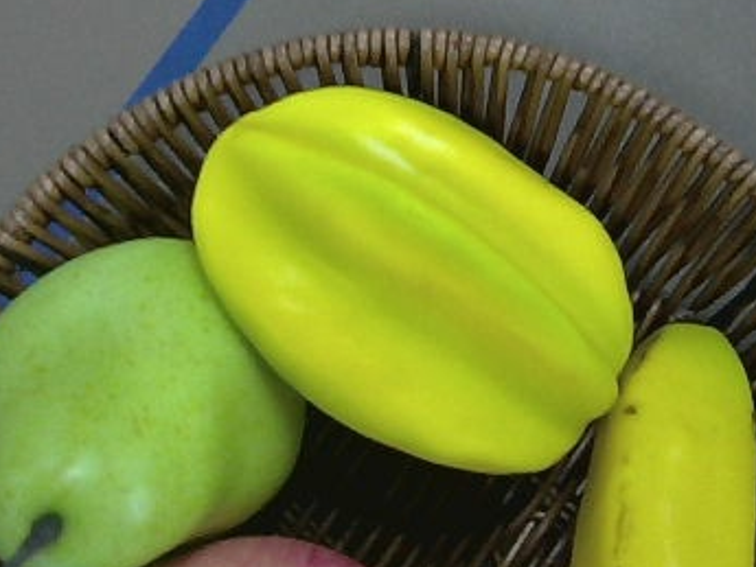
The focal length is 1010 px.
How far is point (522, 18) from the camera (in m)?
0.28
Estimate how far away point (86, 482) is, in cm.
18.3
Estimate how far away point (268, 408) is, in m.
0.21
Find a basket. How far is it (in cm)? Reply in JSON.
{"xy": [726, 250], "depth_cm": 24.1}
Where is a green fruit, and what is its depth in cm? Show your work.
Location: (117, 414)
Opposite edges: (20, 295), (192, 538)
Size in the image = √((192 - 20)² + (538 - 295)²) = 298 px
Actual size ≈ 5.9 cm
Distance = focal length × actual size / size in the image = 1010 × 5.9 / 298 = 20.0 cm
